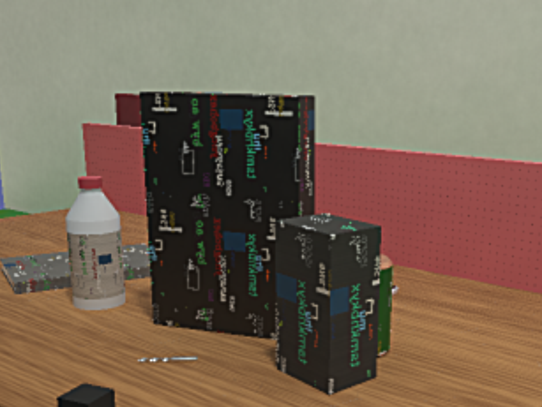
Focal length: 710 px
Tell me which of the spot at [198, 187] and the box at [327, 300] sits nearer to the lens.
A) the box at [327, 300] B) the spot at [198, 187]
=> A
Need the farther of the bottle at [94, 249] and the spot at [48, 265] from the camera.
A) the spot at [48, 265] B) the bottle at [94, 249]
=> A
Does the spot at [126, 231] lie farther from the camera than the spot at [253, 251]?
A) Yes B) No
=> A
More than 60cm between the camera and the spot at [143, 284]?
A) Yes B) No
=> A
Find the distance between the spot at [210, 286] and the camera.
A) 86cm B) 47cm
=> A
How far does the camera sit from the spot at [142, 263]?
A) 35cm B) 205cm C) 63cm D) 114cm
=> D
